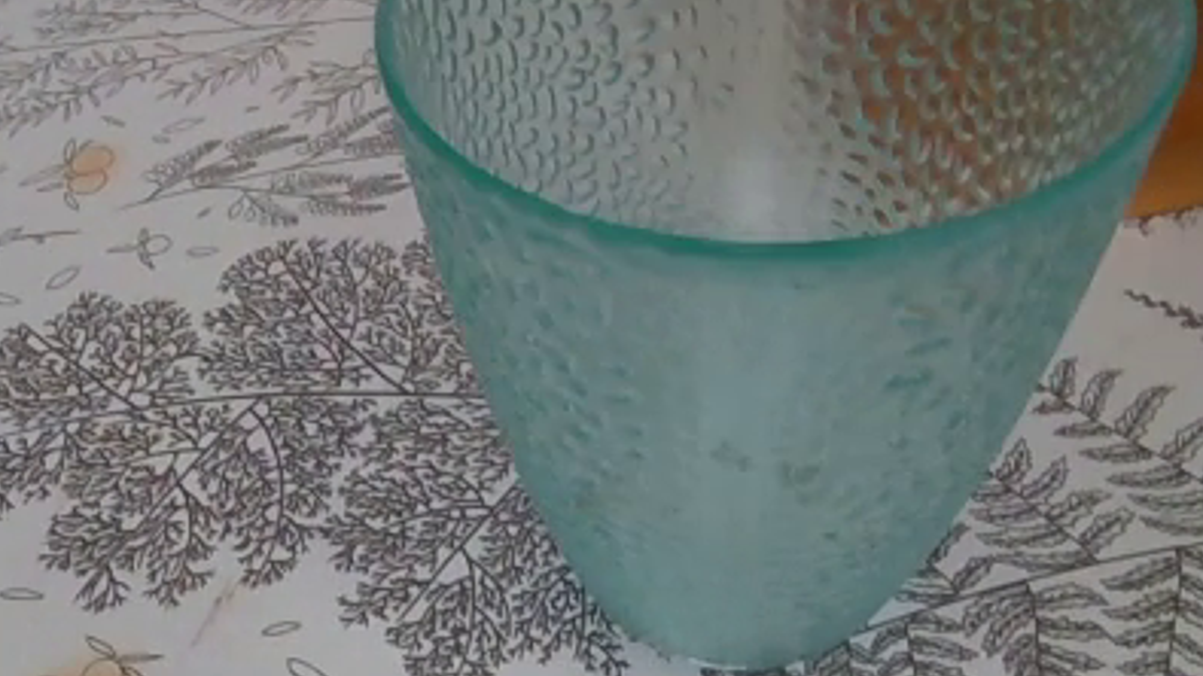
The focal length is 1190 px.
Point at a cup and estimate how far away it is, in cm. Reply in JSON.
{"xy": [790, 208], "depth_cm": 17.4}
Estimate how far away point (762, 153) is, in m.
0.170
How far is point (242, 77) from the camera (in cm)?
28.7
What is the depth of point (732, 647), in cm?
16.0
